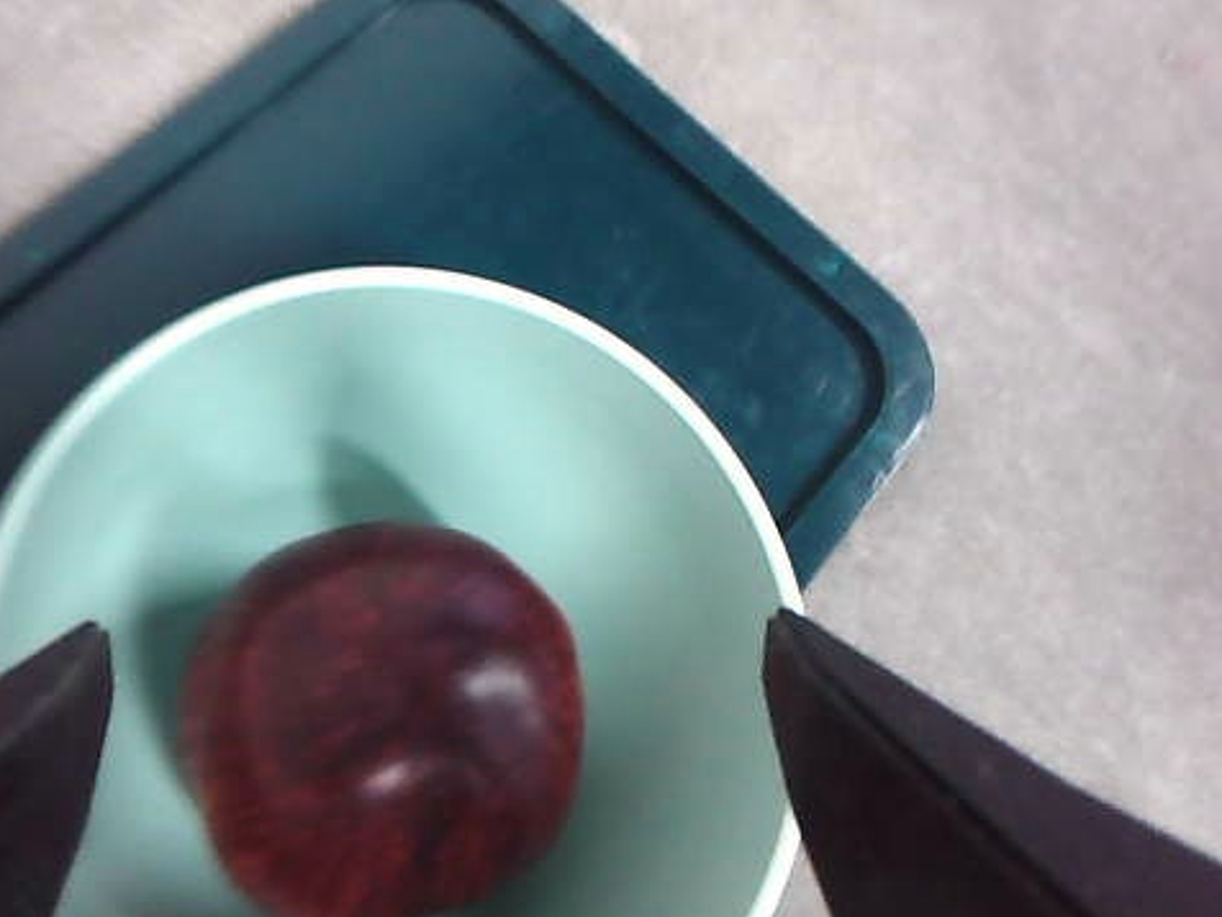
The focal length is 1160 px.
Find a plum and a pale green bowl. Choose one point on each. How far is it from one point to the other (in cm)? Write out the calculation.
Plum: at (386, 728), depth ≈ 16.0 cm
Pale green bowl: at (630, 419), depth ≈ 19.5 cm
Offset in the image plane ≈ 5.7 cm
Depth offset = 19.5 - 16.0 = 3.5 cm
Total distance = sqrt(offset in the image plane^2 + depth offset^2) = sqrt(5.7^2 + 3.5^2) = 6.7 cm
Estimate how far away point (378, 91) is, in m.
0.26
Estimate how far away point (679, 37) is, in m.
0.29
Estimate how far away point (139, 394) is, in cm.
17.9
